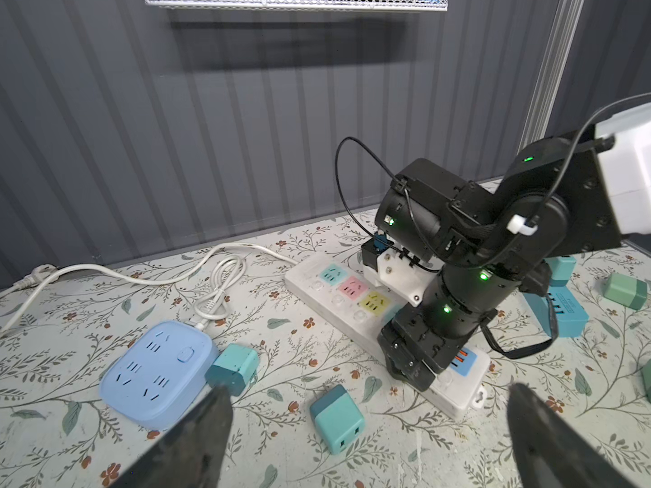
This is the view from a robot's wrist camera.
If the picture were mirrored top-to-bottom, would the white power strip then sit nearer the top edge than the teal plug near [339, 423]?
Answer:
No
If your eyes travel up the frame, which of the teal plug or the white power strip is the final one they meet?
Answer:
The white power strip
